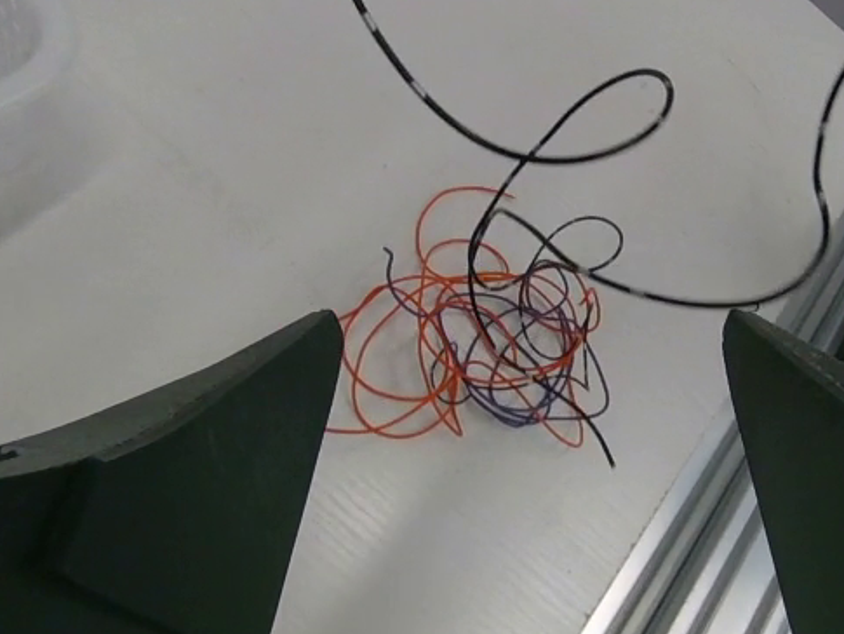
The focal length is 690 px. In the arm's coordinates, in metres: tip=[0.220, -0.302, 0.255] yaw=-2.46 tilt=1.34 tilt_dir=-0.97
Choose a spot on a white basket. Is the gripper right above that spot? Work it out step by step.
White basket: at (23, 25)
Going straight down, the gripper lands at: (375, 475)
Gap right in the picture: about -0.182 m
Gap up in the picture: about 0.180 m
Picture right, in the arm's axes = (cos(yaw), sin(yaw)) = (cos(-2.46), sin(-2.46)) = (-0.777, -0.630)
Picture up, in the arm's axes = (-sin(yaw), cos(yaw)) = (0.630, -0.777)
Move = gap right * picture right + gap up * picture up = -0.182 * (-0.777, -0.630) + 0.180 * (0.630, -0.777) = (0.255, -0.025) m
Goal = tip + move = (0.220, -0.302) + (0.255, -0.025) = (0.475, -0.327) m
Length of the move = sqrt(0.255^2 + (-0.025)^2) = 0.256 m
Lined up (within 0.02 m)? 0.256 >= 0.02, so no
